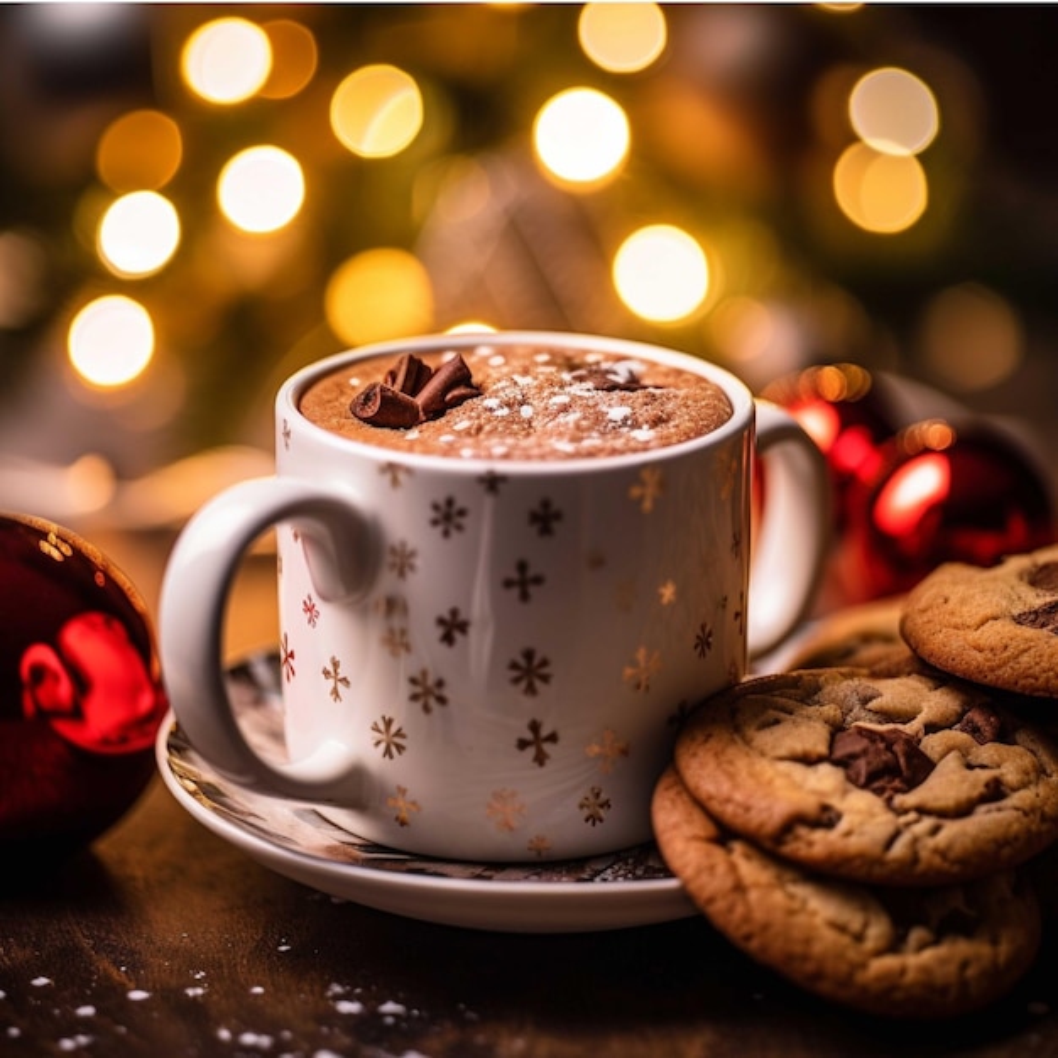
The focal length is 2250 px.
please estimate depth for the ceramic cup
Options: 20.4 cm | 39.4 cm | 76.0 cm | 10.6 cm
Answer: 39.4 cm
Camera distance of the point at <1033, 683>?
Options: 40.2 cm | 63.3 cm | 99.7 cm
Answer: 40.2 cm
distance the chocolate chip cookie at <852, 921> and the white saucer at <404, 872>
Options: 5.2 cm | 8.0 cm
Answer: 8.0 cm
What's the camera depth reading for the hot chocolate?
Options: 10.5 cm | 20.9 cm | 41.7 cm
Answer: 41.7 cm
